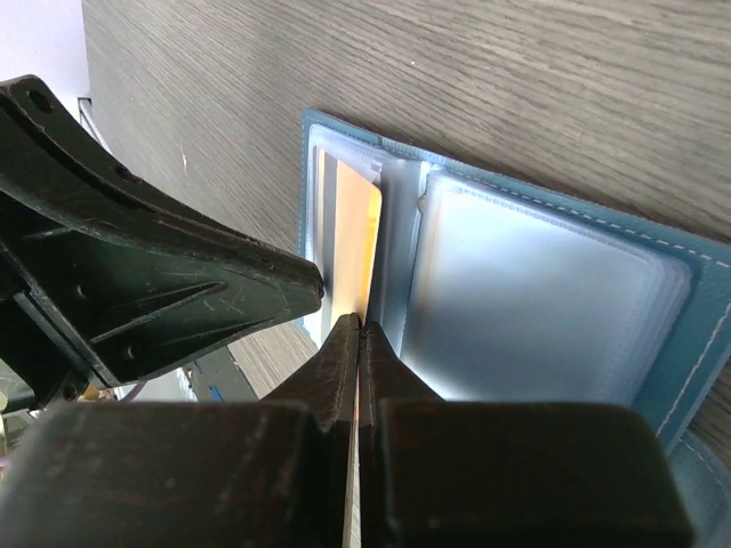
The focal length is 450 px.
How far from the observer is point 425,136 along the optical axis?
13.9 cm

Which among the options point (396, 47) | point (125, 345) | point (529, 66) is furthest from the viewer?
point (125, 345)

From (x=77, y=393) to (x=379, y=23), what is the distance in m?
0.16

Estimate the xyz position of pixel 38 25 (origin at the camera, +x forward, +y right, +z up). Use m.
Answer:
(0.517, -0.383, 0.289)

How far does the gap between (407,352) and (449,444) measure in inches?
4.64

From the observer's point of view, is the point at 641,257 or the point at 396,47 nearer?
the point at 641,257

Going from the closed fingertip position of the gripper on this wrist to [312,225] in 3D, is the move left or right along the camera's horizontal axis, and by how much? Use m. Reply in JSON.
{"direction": "left", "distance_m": 0.019}

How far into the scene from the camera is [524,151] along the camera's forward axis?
0.375 feet

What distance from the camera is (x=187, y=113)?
11.60 inches

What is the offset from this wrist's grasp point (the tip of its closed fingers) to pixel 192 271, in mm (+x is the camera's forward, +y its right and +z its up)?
(4, -57, 19)

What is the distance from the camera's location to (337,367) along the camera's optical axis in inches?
3.86

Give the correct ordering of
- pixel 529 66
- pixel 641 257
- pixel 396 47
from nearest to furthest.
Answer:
pixel 641 257
pixel 529 66
pixel 396 47

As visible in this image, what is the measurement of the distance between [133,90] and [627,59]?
16.01 inches

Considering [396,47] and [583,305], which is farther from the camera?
[396,47]

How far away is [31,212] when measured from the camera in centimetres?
13.3

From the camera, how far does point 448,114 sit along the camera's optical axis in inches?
5.15

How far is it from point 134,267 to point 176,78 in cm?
20.4

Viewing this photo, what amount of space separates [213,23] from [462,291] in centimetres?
21.2

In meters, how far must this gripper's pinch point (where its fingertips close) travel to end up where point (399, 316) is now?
0.01

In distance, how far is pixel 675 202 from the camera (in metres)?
0.09

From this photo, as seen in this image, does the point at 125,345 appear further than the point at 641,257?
Yes

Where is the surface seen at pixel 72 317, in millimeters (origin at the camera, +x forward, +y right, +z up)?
(144, -96, -14)

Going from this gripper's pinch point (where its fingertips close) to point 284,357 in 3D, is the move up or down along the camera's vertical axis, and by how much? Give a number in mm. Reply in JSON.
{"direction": "down", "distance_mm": 29}

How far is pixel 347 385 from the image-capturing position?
0.09 metres

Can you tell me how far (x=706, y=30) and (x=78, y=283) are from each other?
17.8 centimetres

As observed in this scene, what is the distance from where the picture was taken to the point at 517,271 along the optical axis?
0.362ft

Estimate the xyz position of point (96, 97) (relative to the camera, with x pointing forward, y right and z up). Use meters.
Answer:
(0.508, -0.311, 0.202)
